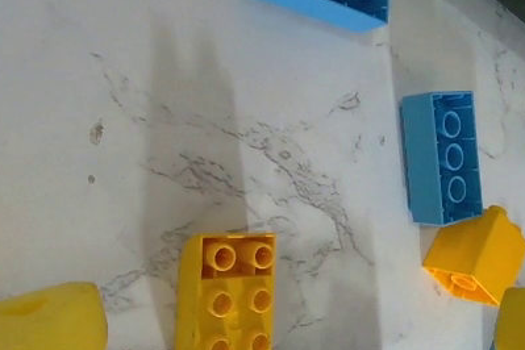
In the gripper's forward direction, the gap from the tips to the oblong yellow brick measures 6 cm.
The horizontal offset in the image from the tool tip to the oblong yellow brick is 3 cm to the left.
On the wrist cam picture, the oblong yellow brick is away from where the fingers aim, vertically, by 7 cm down.
